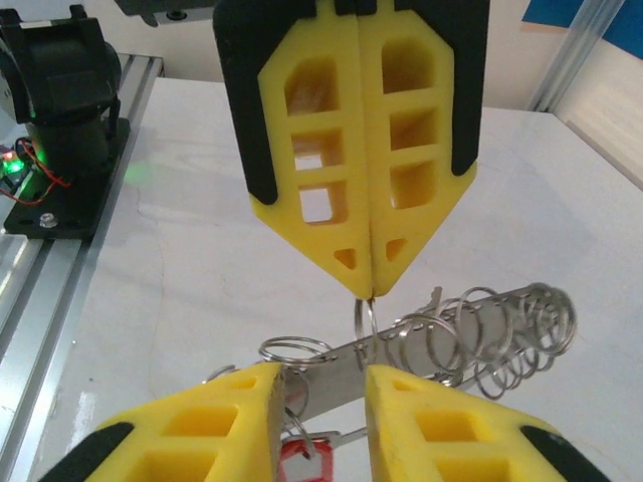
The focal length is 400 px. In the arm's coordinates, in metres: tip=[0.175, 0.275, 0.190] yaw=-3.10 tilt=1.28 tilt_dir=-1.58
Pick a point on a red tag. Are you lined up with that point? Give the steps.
Red tag: pixel (297, 467)
Where the gripper would land if lowered vertically: (302, 439)
Offset right in the image ≈ 0.001 m
Offset up in the image ≈ -0.005 m
Image right, in the arm's axes = (cos(yaw), sin(yaw)) = (cos(-3.10), sin(-3.10)) = (-0.999, -0.042)
Image up, in the arm's axes = (-sin(yaw), cos(yaw)) = (0.042, -0.999)
Move = offset right × image right + offset up × image up = 0.001 × (-0.999, -0.042) + (-0.005) × (0.042, -0.999) = (-0.001, 0.005) m
Target = tip + move = (0.175, 0.275) + (-0.001, 0.005) = (0.174, 0.280) m
Length of the move = √((-0.001)² + 0.005²) = 0.005 m
Lined up (within 0.02 m)? 0.005 < 0.02, so yes
